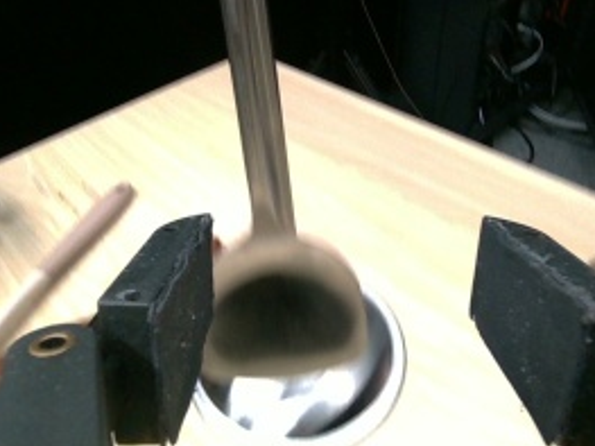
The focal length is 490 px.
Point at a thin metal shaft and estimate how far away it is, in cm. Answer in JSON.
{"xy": [252, 28], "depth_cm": 19.1}
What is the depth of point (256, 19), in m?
0.19
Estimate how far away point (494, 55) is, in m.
1.46
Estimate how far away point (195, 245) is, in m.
0.09
